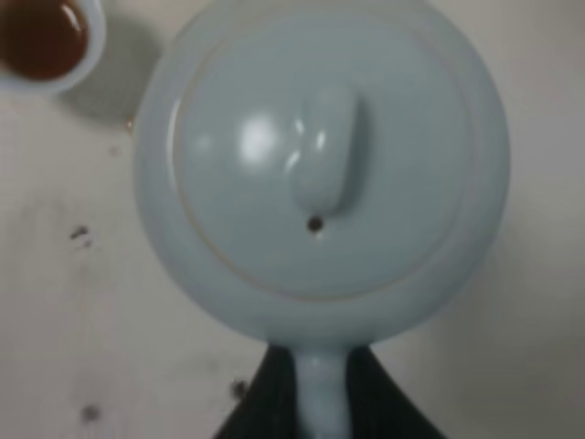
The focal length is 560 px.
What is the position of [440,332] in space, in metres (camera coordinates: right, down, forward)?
(0.078, 0.060, 0.302)

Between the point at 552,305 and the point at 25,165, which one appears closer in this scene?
the point at 25,165

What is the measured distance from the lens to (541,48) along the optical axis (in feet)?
1.003

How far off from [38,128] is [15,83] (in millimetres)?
37

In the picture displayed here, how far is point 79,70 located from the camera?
0.231 m

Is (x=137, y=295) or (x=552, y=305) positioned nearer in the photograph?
(x=137, y=295)

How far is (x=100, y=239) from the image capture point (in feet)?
0.892

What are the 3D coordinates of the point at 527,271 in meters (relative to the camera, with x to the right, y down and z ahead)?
(0.128, 0.028, 0.309)

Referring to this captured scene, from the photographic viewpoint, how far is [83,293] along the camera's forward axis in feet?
0.890

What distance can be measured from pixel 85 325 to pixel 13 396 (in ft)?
0.152

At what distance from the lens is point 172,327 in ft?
0.914

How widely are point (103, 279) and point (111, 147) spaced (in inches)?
2.52

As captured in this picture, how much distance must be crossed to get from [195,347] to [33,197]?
106mm

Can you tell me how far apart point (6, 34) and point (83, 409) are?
175 mm

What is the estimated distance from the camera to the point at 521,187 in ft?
1.005

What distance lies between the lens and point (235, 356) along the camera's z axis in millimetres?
284

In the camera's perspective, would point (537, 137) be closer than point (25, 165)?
No

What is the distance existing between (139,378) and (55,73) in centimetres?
14.7

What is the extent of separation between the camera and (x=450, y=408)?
0.304 metres

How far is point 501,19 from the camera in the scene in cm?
30.1

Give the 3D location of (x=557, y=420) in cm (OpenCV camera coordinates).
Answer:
(14.7, 11.2, 31.5)
